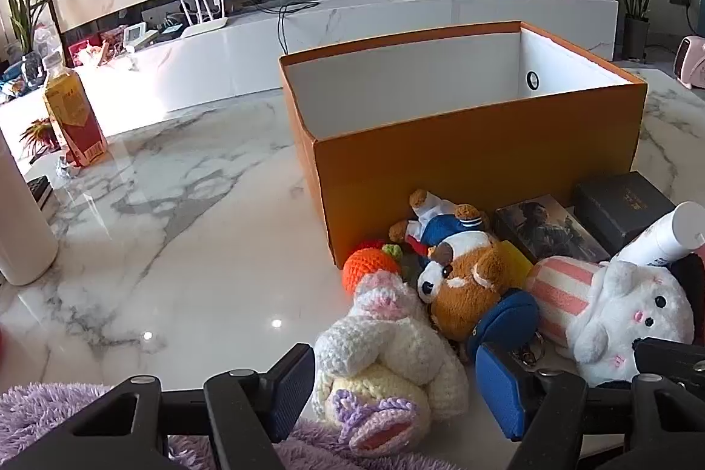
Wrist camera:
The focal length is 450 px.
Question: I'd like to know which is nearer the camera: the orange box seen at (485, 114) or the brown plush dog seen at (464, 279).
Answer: the brown plush dog

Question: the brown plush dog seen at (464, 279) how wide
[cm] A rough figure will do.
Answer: approximately 6 centimetres

